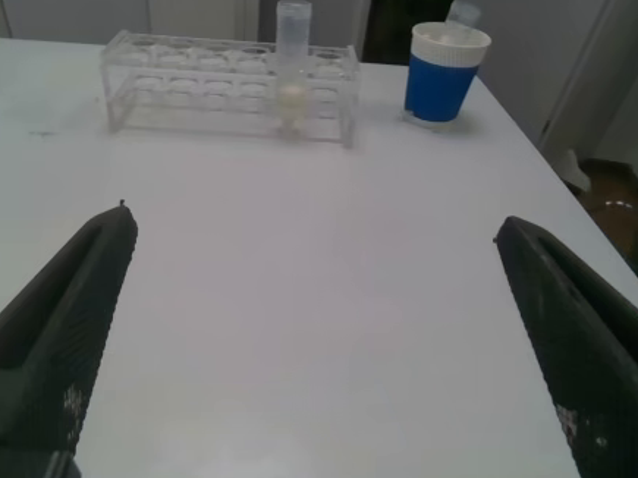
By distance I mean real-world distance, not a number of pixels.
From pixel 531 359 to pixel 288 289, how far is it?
154mm

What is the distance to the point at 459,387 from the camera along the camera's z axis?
271mm

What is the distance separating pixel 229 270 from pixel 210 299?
0.100ft

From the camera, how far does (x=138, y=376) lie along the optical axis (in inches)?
9.84

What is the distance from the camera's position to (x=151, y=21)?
4.178ft

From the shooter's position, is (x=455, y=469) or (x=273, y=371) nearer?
(x=455, y=469)

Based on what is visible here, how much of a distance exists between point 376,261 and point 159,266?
6.02 inches

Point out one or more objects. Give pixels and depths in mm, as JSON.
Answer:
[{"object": "rack", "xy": [191, 84], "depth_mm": 472}]

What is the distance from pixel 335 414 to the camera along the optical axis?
0.25m

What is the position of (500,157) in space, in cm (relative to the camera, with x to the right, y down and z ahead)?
(17.9, -8.0, 49.1)

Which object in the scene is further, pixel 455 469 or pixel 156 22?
pixel 156 22

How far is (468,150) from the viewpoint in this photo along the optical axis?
0.50 metres

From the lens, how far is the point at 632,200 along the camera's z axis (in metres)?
1.81

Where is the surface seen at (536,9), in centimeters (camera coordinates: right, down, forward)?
(62.3, -66.2, 143.9)

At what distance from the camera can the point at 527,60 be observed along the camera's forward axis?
1.53 meters

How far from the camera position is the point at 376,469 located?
22.8cm

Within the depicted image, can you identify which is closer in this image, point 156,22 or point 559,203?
point 559,203

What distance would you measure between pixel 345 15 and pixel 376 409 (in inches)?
44.07
